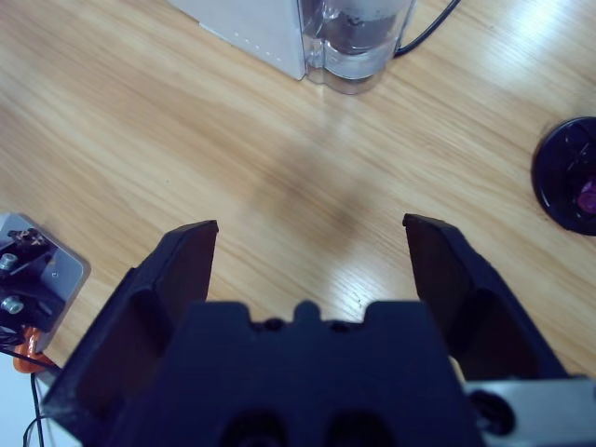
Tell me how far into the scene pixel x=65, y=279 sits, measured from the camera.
About 27.7cm.
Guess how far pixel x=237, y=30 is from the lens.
About 25.1cm.
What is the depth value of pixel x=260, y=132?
About 27.6cm.
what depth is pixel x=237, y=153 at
About 27.7cm.
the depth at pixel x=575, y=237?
About 25.2cm.
